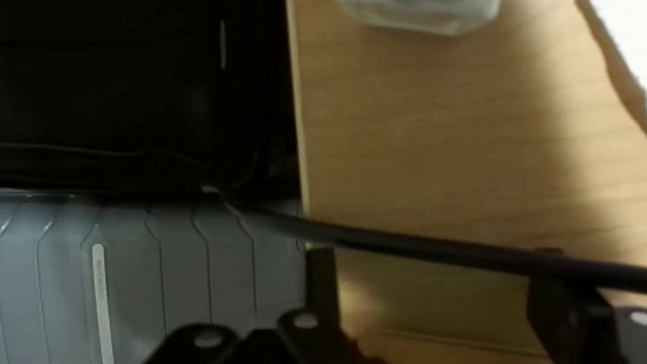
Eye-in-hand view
[INFO] closest to lens, the point at 330,188 or the point at 195,347: The point at 195,347.
[INFO] range delta the point at 111,55 minus the point at 469,296: 21.3 in.
[INFO] estimated 3D distance, the point at 486,167 to the point at 111,55: 24.8 in.
[INFO] the point at 397,12 or the point at 486,167 in front: The point at 397,12.
[INFO] camera-to-point at 329,28 distance: 6.7 in.
